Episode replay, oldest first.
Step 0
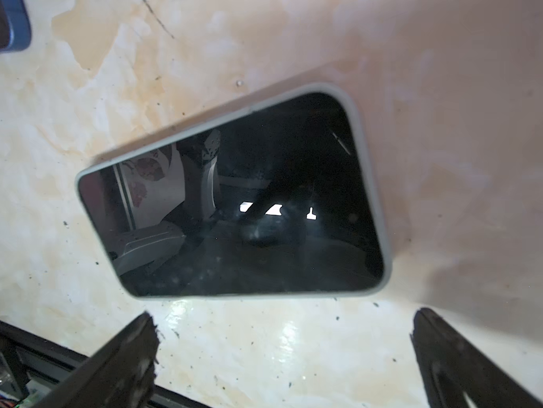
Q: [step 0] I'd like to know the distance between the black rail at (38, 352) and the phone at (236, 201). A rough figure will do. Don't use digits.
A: two hundred ninety-three millimetres
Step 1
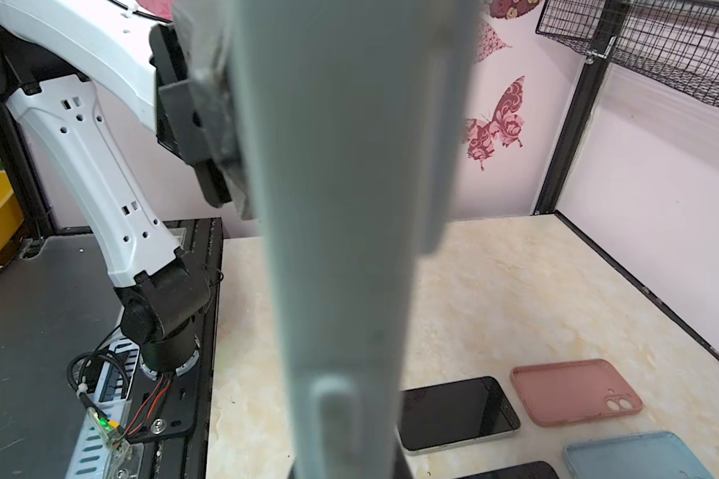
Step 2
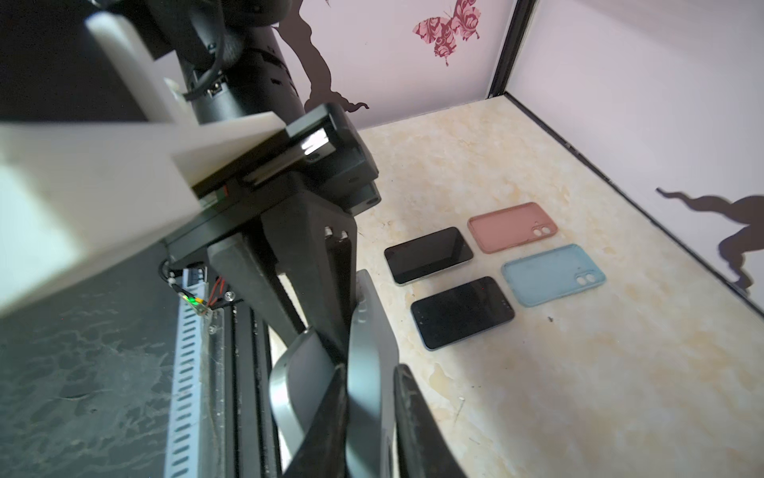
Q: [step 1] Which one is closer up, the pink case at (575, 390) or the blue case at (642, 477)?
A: the blue case
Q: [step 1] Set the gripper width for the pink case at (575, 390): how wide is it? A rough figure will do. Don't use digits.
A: eighty millimetres
